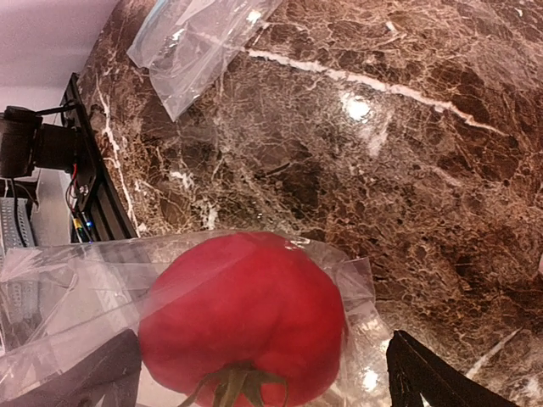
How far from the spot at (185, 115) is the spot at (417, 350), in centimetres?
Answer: approximately 22.8 centimetres
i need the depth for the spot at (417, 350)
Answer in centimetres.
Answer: approximately 7.5 centimetres
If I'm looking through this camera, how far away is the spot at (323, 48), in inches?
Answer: approximately 6.4 inches
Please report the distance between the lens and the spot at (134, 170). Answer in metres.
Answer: approximately 0.271 metres
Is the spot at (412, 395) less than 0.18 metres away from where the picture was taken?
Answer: yes
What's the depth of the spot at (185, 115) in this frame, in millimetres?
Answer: approximately 230 millimetres
